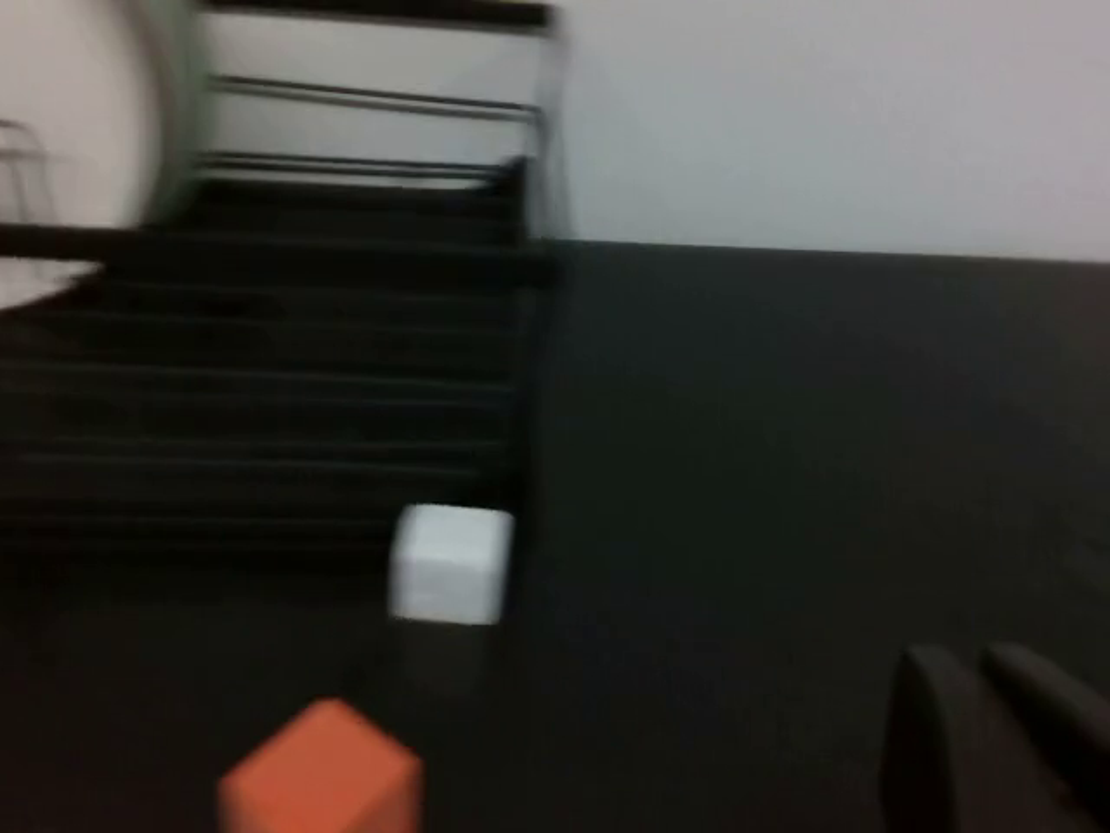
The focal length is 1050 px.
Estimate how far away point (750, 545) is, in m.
0.438
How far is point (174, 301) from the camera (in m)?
0.524
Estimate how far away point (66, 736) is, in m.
0.341
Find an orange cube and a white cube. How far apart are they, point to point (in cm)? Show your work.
Orange cube: at (330, 773), depth: about 29.5 cm
White cube: at (448, 563), depth: about 37.8 cm
Difference in the image plane: about 5.4 cm
Depth difference = 37.8 - 29.5 = 8.3 cm
Distance = sqrt(difference in the image plane^2 + depth difference^2) = sqrt(5.4^2 + 8.3^2) = 9.9 cm
